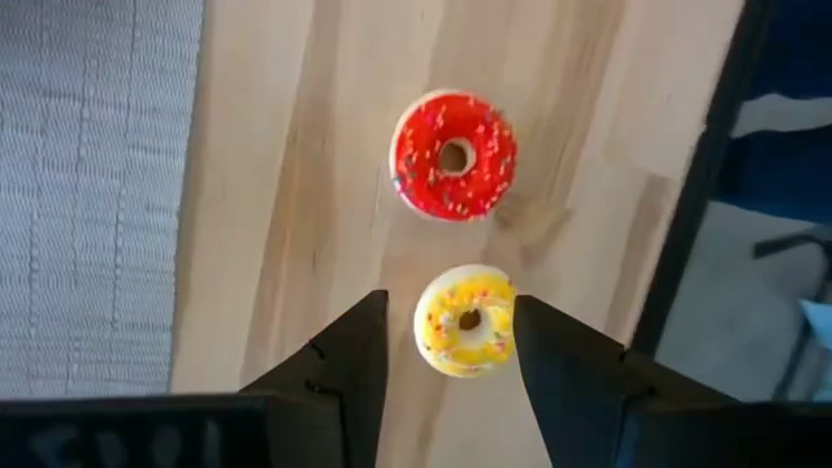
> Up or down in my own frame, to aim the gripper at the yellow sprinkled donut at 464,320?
down
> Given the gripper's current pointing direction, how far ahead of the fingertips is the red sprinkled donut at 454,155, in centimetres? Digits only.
6.6
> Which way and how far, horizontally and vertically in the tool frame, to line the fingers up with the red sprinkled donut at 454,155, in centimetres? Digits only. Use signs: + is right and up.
0.3, 3.0
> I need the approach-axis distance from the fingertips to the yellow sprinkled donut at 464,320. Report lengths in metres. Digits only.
0.064
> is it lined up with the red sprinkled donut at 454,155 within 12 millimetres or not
no
